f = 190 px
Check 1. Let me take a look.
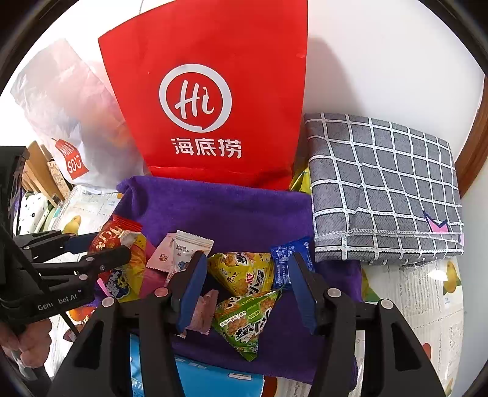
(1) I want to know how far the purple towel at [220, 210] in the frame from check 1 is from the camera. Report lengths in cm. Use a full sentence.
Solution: From where the picture was taken, the purple towel at [220, 210] in the frame from check 1 is about 26.3 centimeters away.
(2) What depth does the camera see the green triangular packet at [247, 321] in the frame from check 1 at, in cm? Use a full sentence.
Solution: Measured from the camera, the green triangular packet at [247, 321] in the frame from check 1 is 13.4 centimeters away.
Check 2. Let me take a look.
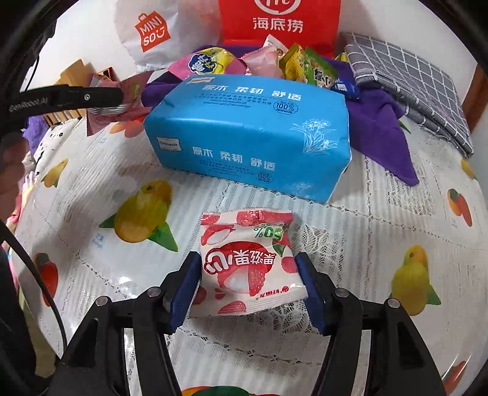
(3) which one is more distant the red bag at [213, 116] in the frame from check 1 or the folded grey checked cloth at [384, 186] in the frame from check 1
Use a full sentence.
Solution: For the red bag at [213, 116] in the frame from check 1 versus the folded grey checked cloth at [384, 186] in the frame from check 1, the deeper object is the folded grey checked cloth.
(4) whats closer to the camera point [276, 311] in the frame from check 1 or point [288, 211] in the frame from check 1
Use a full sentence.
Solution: Checking point [276, 311] in the frame from check 1 against point [288, 211] in the frame from check 1, the one with less depth is point [276, 311] in the frame from check 1.
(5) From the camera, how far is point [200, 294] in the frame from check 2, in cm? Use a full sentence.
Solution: The range from the camera to point [200, 294] in the frame from check 2 is 9.6 centimeters.
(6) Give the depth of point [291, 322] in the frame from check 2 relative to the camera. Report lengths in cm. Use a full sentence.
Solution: The distance from the camera to point [291, 322] in the frame from check 2 is 10.1 centimeters.
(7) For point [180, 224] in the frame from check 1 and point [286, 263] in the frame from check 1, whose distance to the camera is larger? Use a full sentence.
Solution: Given point [180, 224] in the frame from check 1 and point [286, 263] in the frame from check 1, the farther one from the lens is point [180, 224] in the frame from check 1.
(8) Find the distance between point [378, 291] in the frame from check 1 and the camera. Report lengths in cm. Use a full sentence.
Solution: The range from the camera to point [378, 291] in the frame from check 1 is 18.5 centimeters.
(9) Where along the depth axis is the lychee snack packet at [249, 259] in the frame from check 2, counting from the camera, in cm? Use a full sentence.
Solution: The lychee snack packet at [249, 259] in the frame from check 2 has a depth from the camera of 10.5 centimeters.
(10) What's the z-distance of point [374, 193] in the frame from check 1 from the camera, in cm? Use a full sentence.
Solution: Point [374, 193] in the frame from check 1 lies at roughly 20.7 centimeters from the camera.
